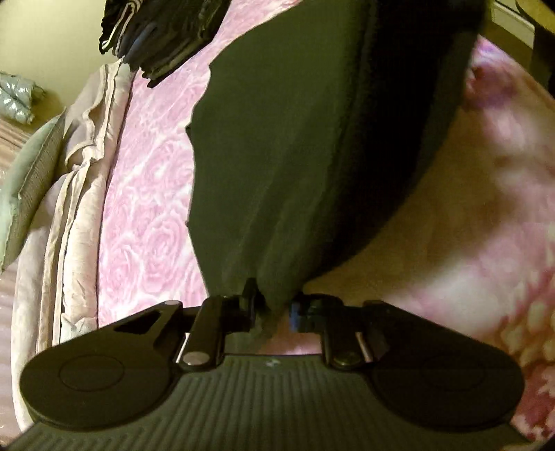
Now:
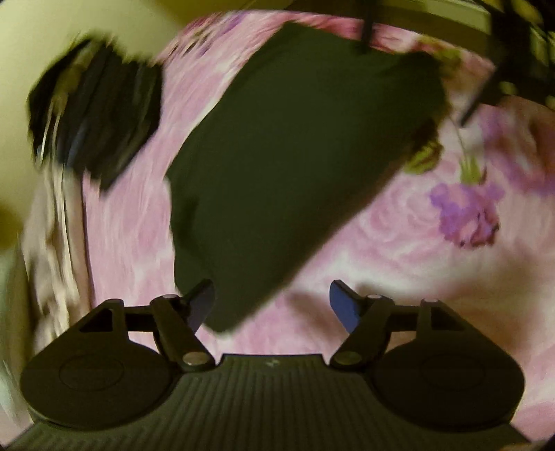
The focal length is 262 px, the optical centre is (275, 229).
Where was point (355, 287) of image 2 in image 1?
hidden
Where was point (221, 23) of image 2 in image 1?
out of view
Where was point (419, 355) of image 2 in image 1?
on the gripper
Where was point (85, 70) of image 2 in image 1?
out of view
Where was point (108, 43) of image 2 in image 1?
out of view
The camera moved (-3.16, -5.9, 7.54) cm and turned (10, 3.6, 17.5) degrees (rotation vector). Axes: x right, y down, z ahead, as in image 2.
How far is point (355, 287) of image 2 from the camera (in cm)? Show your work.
In image 1: hidden, so can't triangulate
Estimated depth ≈ 20.2 cm
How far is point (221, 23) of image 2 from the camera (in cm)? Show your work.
In image 1: out of view, so can't triangulate
Estimated depth ≈ 50.9 cm
